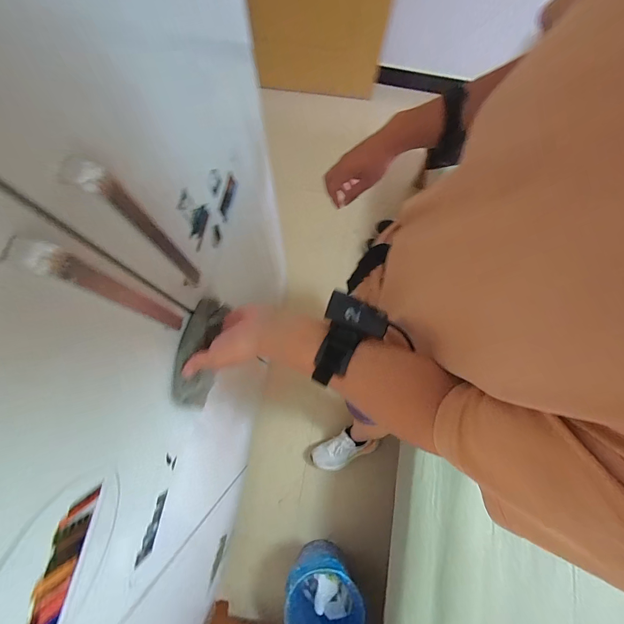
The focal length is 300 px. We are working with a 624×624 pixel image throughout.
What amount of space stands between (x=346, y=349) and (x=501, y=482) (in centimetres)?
17.5

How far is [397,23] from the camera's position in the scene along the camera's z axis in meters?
1.593

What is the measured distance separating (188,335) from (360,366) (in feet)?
0.727

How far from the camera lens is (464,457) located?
260mm

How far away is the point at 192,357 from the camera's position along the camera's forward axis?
374 mm

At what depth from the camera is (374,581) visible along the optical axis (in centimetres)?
101.9

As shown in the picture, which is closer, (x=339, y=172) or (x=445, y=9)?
(x=339, y=172)

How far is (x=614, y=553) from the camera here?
0.187 metres

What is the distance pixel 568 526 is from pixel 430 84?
224.8 cm

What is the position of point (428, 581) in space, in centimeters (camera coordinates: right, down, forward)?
(28.5, 66.0, 74.5)

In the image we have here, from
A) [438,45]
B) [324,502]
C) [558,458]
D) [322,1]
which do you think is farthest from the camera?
[438,45]

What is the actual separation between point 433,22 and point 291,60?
76.3 centimetres

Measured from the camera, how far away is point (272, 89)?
5.875ft

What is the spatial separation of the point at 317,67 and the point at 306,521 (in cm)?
234.8

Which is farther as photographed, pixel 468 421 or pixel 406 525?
pixel 406 525

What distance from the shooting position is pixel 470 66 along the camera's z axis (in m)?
1.733

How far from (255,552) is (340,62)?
8.534ft

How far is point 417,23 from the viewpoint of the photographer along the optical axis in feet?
5.246

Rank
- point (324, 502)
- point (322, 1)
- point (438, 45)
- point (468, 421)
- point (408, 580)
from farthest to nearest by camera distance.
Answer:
point (438, 45)
point (322, 1)
point (324, 502)
point (408, 580)
point (468, 421)

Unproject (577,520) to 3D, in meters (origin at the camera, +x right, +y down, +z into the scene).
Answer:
(0.175, 0.138, 0.201)

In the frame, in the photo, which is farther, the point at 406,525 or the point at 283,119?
the point at 283,119

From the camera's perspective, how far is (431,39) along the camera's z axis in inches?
65.09

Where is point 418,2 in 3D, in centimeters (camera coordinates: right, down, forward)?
(53.1, -154.5, 152.1)
